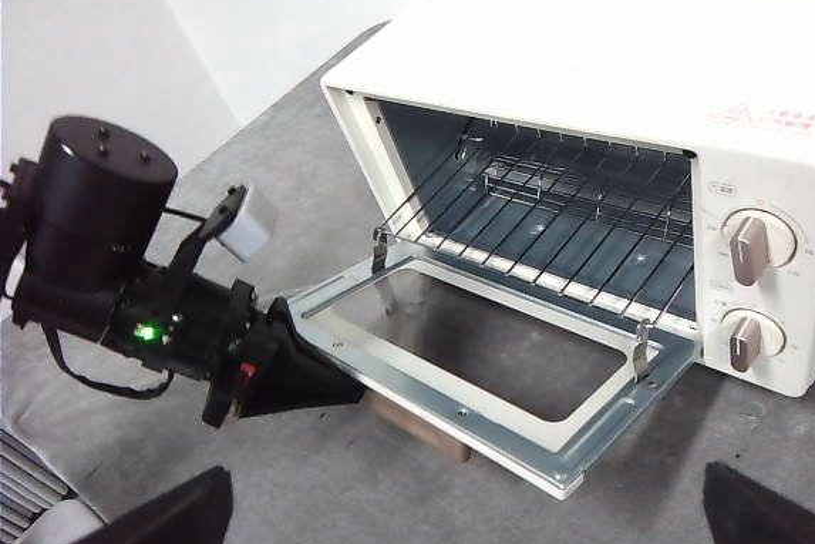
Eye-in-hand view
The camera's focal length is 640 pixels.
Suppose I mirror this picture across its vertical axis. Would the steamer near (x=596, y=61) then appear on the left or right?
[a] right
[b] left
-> [b]
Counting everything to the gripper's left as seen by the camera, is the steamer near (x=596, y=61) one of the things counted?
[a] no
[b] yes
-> [a]
